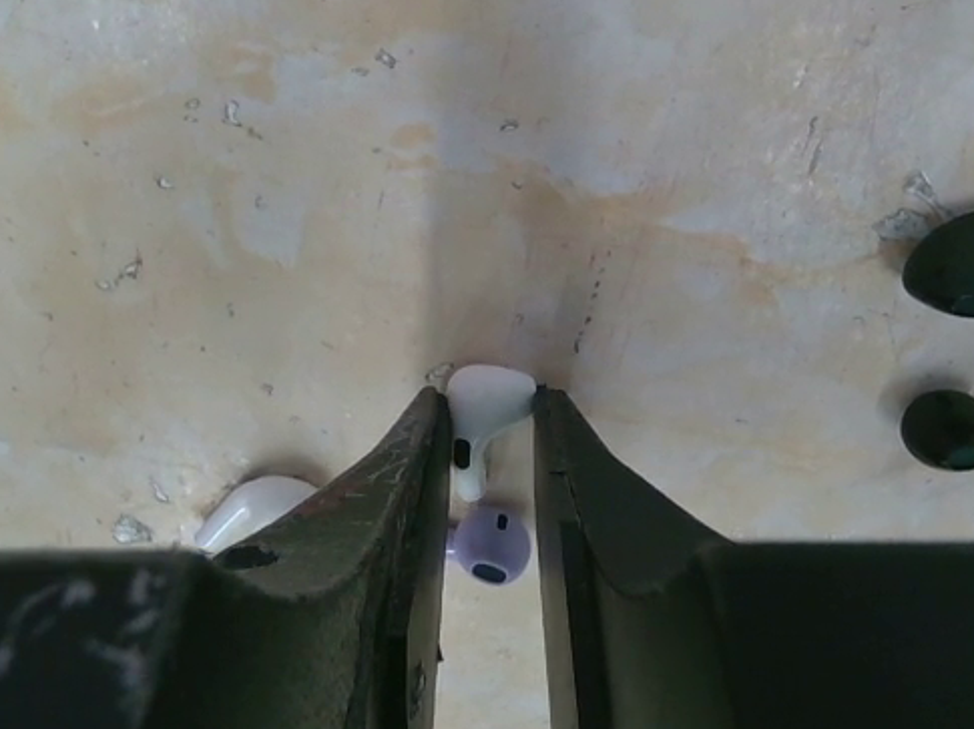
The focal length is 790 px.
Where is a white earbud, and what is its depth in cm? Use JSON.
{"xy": [484, 404], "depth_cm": 14.6}
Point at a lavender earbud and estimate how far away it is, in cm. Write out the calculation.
Pixel: (489, 547)
Opposite edges: (462, 521), (528, 564)
Size in the image = sqrt((528 - 462)^2 + (564 - 521)^2) = 79 px
Real size: about 1.5 cm
Depth = focal length * real size / size in the image = 790 * 1.5 / 79 = 15.0 cm
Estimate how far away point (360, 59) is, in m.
0.126
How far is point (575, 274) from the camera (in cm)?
13.9
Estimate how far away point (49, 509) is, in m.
0.174
